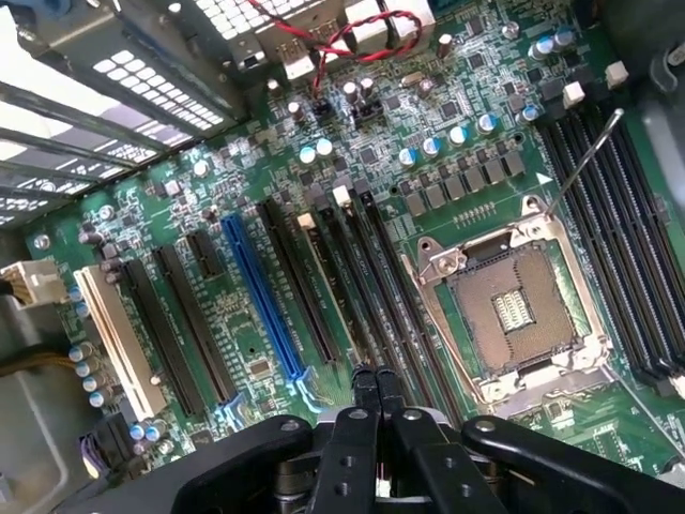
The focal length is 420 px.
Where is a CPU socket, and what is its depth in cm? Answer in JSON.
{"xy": [515, 312], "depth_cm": 21.5}
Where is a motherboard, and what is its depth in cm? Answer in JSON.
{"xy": [352, 213], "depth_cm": 21.2}
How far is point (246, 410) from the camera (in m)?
0.231
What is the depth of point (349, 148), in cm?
21.6
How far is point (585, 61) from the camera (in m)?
0.204
